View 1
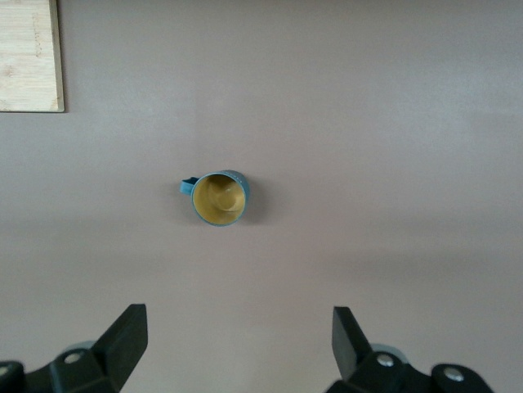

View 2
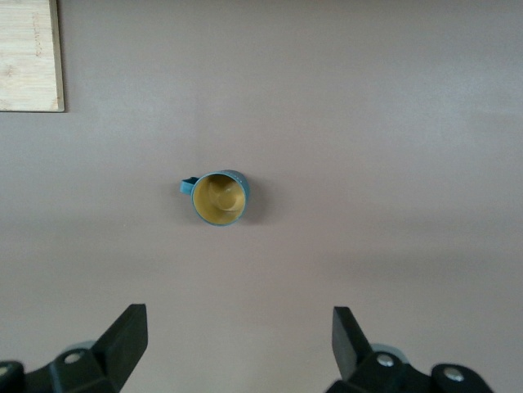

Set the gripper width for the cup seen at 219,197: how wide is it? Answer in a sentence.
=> Side to side, the width of the cup seen at 219,197 is about 9 centimetres.
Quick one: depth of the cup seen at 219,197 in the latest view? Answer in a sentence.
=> The distance between the lens and the cup seen at 219,197 in the latest view is 56 centimetres.
